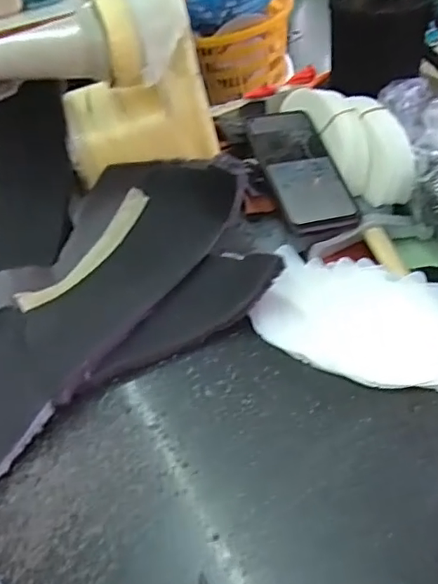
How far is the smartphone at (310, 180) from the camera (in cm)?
55.5
